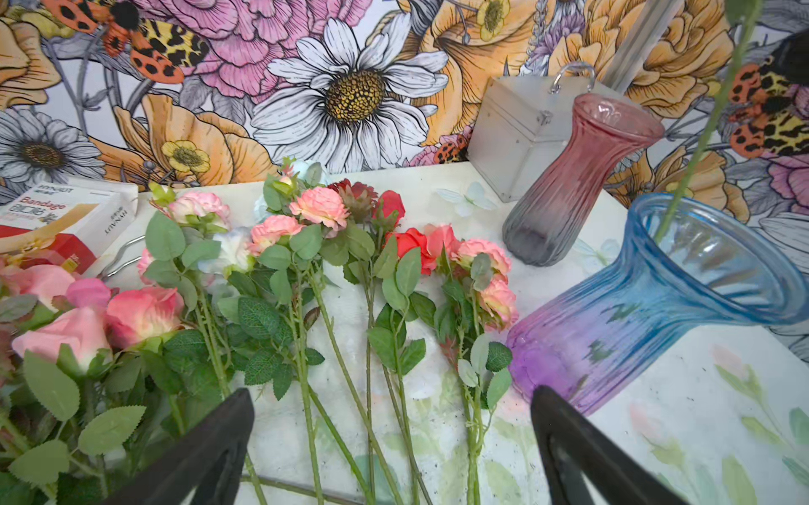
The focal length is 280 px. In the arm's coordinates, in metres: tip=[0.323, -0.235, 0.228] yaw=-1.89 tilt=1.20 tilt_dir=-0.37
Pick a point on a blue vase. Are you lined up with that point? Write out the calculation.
Blue vase: at (656, 306)
Where the gripper would land, going straight down: (367, 474)
Error right in the picture ~ 0.181 m
Error up in the picture ~ 0.070 m
Picture right, in the arm's axes = (cos(yaw), sin(yaw)) = (cos(-1.89), sin(-1.89)) = (-0.314, -0.949)
Picture up, in the arm's axes = (-sin(yaw), cos(yaw)) = (0.949, -0.314)
Move = error right * picture right + error up * picture up = 0.181 * (-0.314, -0.949) + 0.070 * (0.949, -0.314) = (0.010, -0.194) m
Goal = tip + move = (0.323, -0.235) + (0.010, -0.194) = (0.333, -0.429) m
Length of the move = sqrt(0.010**2 + (-0.194)**2) = 0.194 m
Lined up (within 0.02 m)? 0.194 >= 0.02, so no
